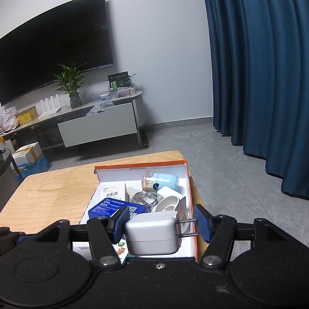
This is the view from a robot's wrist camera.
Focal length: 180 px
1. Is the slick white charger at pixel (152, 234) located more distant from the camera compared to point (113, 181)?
No
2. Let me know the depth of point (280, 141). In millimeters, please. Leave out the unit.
826
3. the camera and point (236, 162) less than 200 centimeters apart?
Yes
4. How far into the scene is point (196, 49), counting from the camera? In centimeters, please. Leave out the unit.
145.7
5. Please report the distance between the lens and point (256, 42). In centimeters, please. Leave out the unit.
77.7
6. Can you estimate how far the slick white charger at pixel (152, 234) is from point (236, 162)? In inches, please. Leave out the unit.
45.5
